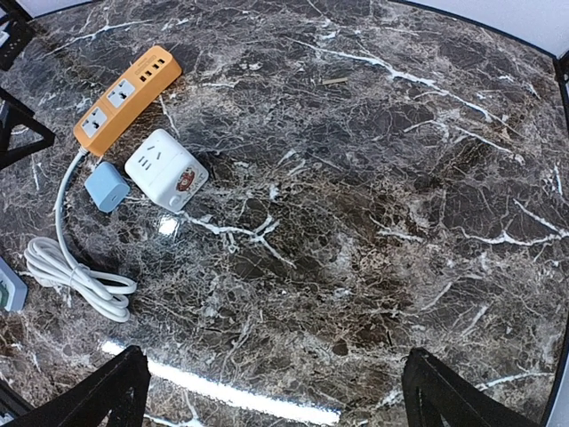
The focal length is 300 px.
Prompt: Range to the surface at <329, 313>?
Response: The camera is 28.1 centimeters from the surface at <329, 313>.

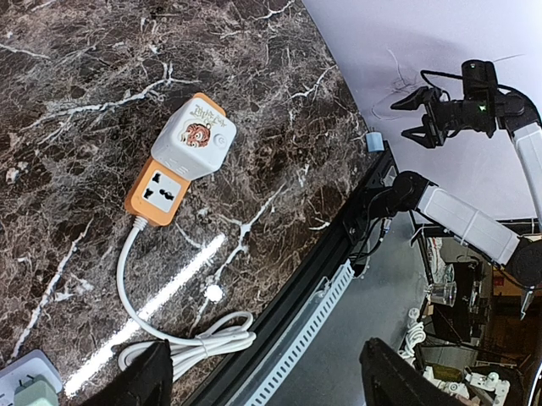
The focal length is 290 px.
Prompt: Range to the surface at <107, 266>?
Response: The camera is 26.9 centimeters from the surface at <107, 266>.

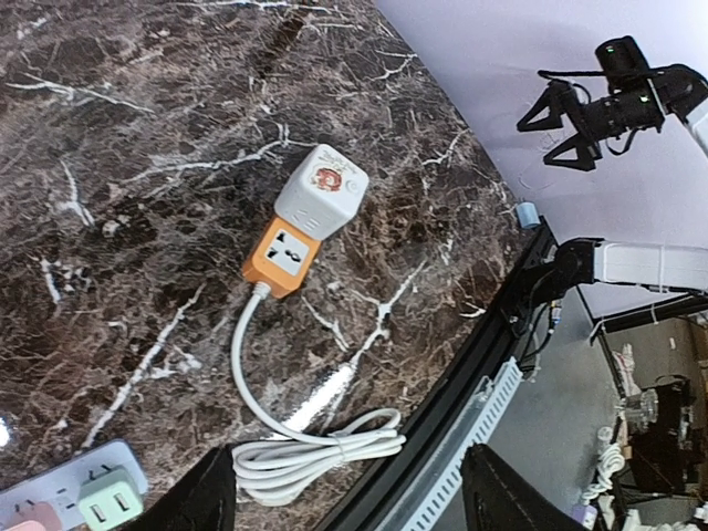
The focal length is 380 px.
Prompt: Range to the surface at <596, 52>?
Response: The camera is 39.7 centimeters from the surface at <596, 52>.

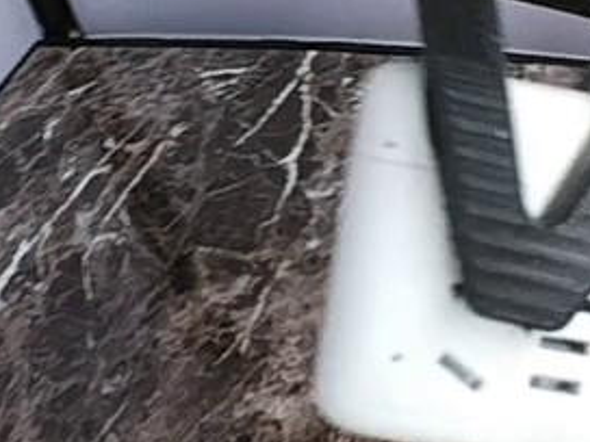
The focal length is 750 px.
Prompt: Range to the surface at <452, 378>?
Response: The camera is 10.6 centimeters from the surface at <452, 378>.

